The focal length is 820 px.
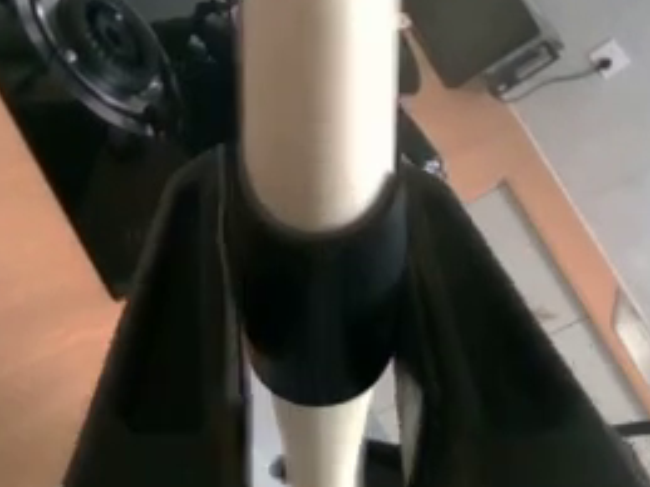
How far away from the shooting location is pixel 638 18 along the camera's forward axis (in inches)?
73.61

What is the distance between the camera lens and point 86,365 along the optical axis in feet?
1.869

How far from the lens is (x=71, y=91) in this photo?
2.312 feet

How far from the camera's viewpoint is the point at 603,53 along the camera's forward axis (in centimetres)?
188.2

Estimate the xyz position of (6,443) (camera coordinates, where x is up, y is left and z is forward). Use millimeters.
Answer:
(-121, 194, 480)

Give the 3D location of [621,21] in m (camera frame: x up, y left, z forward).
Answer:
(0.493, -0.651, 1.866)

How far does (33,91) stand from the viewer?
662mm

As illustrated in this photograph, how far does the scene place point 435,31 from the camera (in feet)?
5.565

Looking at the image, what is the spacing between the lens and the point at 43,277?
1.877 ft

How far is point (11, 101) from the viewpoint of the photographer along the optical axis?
62.8cm

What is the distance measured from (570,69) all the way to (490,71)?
23.2 centimetres

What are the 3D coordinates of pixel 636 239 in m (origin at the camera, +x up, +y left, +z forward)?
(0.008, -0.689, 1.896)

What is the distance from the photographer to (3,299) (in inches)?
20.82

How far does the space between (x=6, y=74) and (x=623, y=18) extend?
157.7 cm
